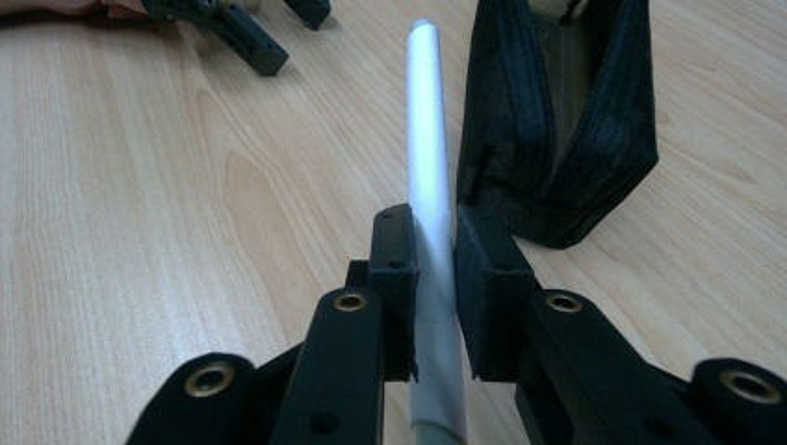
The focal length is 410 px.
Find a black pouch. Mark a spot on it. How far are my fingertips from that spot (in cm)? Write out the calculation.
Where the fingertips would meet: at (424, 245), depth ≈ 11.2 cm
Black pouch: at (559, 154), depth ≈ 14.1 cm
Ahead = object depth − fingertip depth = 14.1 − 11.2 = 2.9 cm
Right of the fingertips ≈ 5.0 cm
Down from the fingertips ≈ -3.0 cm
Distance = √(ahead² + right² + down²) = √(2.9² + 5.0² + (-3.0)²) = 6.5 cm
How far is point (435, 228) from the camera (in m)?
0.101
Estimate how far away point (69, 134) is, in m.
0.222
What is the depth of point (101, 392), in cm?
14.8
